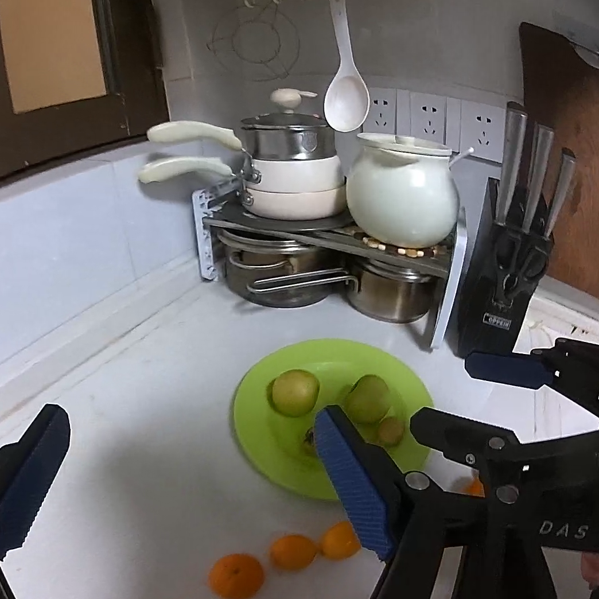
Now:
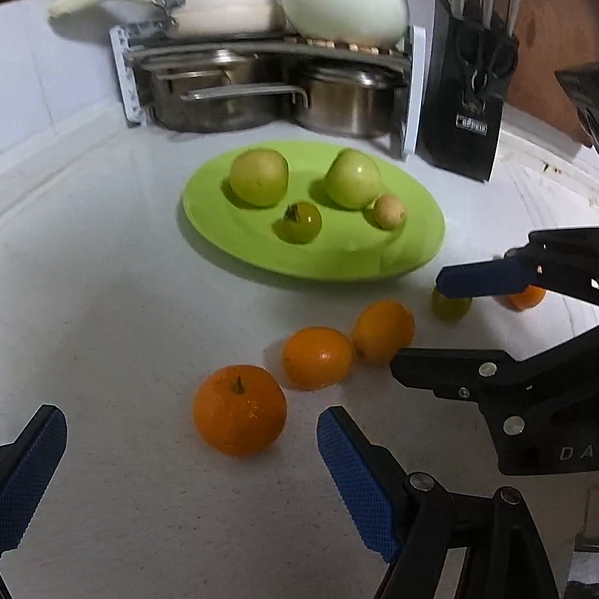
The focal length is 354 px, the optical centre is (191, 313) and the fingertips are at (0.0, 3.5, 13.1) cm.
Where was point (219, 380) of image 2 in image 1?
[226, 563]
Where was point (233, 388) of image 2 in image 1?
[233, 571]
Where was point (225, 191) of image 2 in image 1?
[269, 394]
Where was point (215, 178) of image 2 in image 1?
[263, 379]
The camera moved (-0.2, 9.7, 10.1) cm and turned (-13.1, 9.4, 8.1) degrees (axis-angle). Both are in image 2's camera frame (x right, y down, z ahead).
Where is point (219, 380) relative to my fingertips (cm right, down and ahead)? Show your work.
Match in image 1: (226, 563)
Lens distortion: too large to triangulate
Depth ≈ 14.4 cm
Right of the camera = (x − centre x) × depth / focal length = (219 − 191) × 14.4 / 354 = 1.1 cm
Down from the camera = (y − centre y) × depth / focal length = (380 − 313) × 14.4 / 354 = 2.7 cm
From the fingertips = (right, down, depth) − fingertips = (1.1, 2.7, 14.4) − (0.0, 3.5, 13.1) = (1.1, -0.8, 1.3) cm
Between the fingers? maybe
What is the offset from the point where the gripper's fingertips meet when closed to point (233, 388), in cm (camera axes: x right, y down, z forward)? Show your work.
Match in image 1: (233, 571)
Lens distortion: too large to triangulate
Depth ≈ 13.8 cm
Right of the camera = (x − centre x) × depth / focal length = (233 − 191) × 13.8 / 354 = 1.6 cm
Down from the camera = (y − centre y) × depth / focal length = (388 − 313) × 13.8 / 354 = 2.9 cm
From the fingertips = (right, down, depth) − fingertips = (1.6, 2.9, 13.8) − (0.0, 3.5, 13.1) = (1.6, -0.6, 0.7) cm
Between the fingers? maybe
